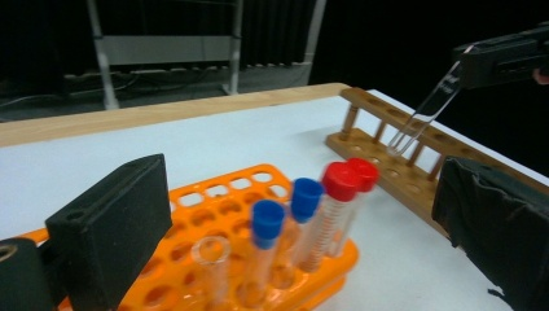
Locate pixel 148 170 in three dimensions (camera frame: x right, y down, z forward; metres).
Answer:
(-0.035, 0.004, 0.077)

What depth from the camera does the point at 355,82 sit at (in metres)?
1.361

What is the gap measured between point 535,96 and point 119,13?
6.243 feet

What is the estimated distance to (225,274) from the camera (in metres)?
0.129

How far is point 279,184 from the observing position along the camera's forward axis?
0.829ft

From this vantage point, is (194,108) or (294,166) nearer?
(294,166)

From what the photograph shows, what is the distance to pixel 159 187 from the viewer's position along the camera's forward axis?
83 mm

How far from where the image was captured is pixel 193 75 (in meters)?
2.122

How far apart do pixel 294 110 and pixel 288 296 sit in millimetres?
360

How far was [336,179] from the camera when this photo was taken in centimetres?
14.3

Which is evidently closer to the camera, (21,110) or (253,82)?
(21,110)

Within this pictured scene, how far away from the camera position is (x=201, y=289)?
0.555 feet

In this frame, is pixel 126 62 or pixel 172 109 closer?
pixel 172 109

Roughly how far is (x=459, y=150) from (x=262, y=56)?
2.317m

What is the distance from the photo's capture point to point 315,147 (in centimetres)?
40.3

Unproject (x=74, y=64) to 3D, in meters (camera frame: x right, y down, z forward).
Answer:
(-1.256, -0.577, 1.750)

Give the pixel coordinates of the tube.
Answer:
[422,117]

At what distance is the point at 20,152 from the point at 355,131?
417 mm
